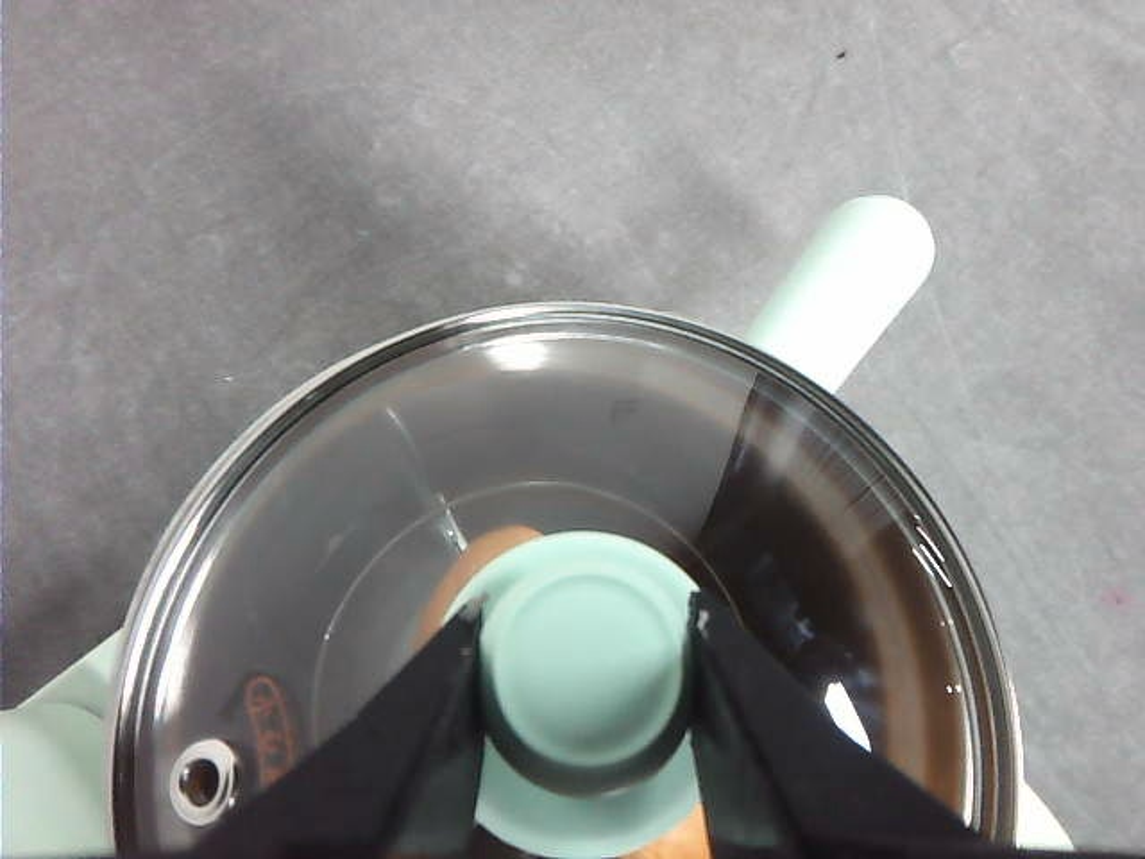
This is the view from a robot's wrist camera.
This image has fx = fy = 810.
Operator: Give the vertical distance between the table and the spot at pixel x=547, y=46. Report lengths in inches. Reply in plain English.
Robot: Its height is 0.0in.
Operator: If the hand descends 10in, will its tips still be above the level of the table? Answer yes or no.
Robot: no
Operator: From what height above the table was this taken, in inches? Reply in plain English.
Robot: The camera is at 12.0in.
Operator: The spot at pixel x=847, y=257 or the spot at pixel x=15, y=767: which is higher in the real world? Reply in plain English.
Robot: The spot at pixel x=847, y=257 is higher.
